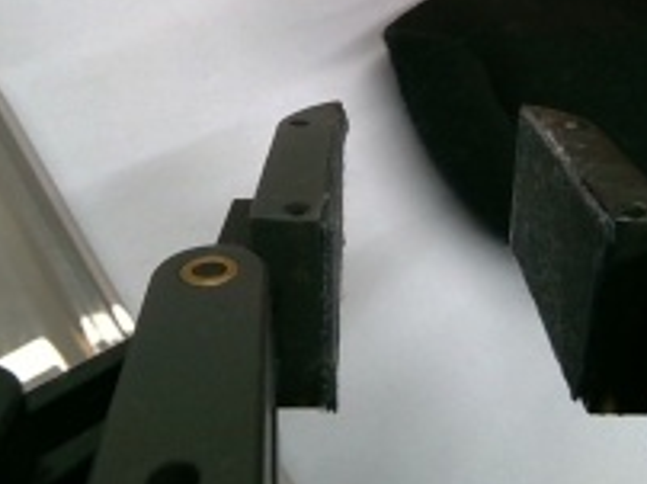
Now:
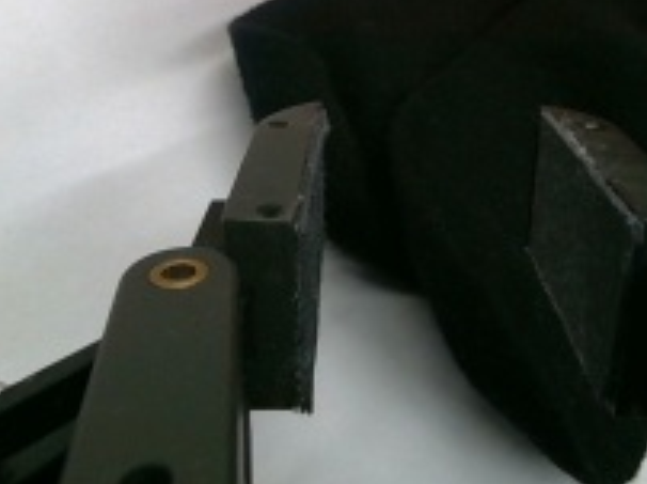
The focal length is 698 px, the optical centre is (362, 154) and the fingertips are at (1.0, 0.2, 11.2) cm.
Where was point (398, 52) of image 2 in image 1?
[540, 51]
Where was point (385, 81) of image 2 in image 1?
[537, 80]
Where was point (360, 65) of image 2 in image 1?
[507, 65]
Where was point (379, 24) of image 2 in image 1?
[524, 24]
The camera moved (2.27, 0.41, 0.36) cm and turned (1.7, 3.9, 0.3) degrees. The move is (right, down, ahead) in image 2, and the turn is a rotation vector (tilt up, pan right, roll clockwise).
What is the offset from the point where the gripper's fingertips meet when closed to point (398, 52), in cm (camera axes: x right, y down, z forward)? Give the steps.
Match in image 1: (540, 51)
Lens distortion: small
Corrected for the turn = (540, 51) rotated by (-1.7, -3.9, -0.3) degrees = (489, 73)
Parallax in x = 489 - 398 = 91 px
Pixels from centre = 489 - 362 = 127 px
Depth = (focal length * move right - pixels from centre * move ahead) / parallax = (698 * 2.27 - 127 * 0.36) / 91 = (1584.46 - 45.72) / 91 = 1538.74 / 91 = 16.9 cm
Right of the camera = (x - centre x) * depth / focal length = (398 - 362) * 16.9 / 698 = 0.9 cm
Down from the camera = (y - centre y) * depth / focal length = (52 - 154) * 16.9 / 698 = -2.5 cm
Offset = (right, down, depth) - fingertips = (0.9, -2.5, 16.9) - (1.0, 0.2, 11.2) = (-0.1, -2.7, 5.7) cm
Would closing now pinch that exact spot? no
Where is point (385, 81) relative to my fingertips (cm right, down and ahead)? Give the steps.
Match in image 1: (537, 80)
Lens distortion: small
Corrected for the turn = (537, 80) rotated by (-1.7, -3.9, -0.3) degrees = (487, 101)
Parallax in x = 487 - 385 = 102 px
Pixels from centre = 487 - 362 = 125 px
Depth = (focal length * move right - pixels from centre * move ahead) / parallax = (698 * 2.27 - 125 * 0.36) / 102 = (1584.46 - 45) / 102 = 1539.46 / 102 = 15.1 cm
Right of the camera = (x - centre x) * depth / focal length = (385 - 362) * 15.1 / 698 = 0.5 cm
Down from the camera = (y - centre y) * depth / focal length = (81 - 154) * 15.1 / 698 = -1.6 cm
Offset = (right, down, depth) - fingertips = (0.5, -1.6, 15.1) - (1.0, 0.2, 11.2) = (-0.5, -1.8, 3.9) cm
Would closing now pinch that exact spot? no
